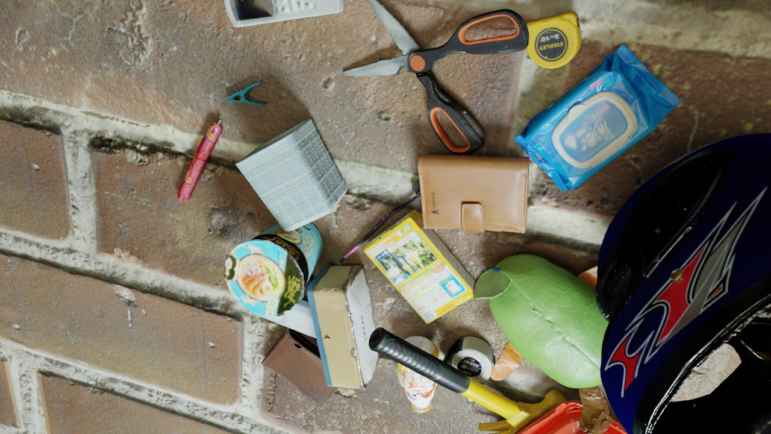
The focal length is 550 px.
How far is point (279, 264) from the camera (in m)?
0.696
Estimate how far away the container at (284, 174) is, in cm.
71.6
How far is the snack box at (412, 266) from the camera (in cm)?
75.1
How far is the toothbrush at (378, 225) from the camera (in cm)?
75.0
